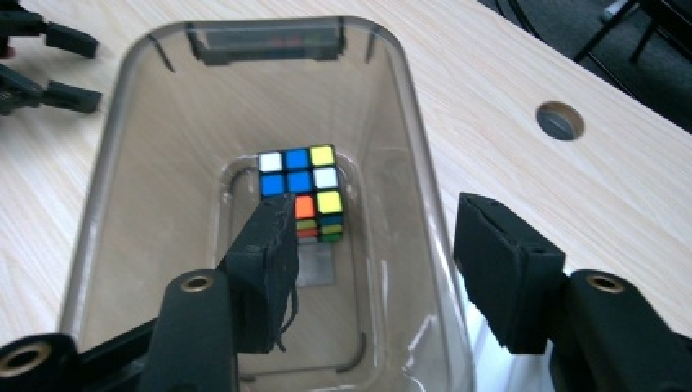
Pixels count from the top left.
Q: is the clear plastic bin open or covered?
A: open, no lid on
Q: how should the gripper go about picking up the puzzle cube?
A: Reach down into the bin from above and grip the cube by two opposite sides, keeping clear of the bin walls.
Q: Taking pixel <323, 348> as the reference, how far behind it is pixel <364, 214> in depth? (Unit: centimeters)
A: It's 4.6 cm farther away.
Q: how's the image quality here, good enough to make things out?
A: a bit soft and grainy, but clear enough
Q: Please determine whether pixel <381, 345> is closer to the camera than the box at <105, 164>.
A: No
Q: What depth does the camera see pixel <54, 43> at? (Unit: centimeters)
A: About 34.4 cm from the camera.
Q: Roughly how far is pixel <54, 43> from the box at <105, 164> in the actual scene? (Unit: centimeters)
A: Approximately 27.3 cm.
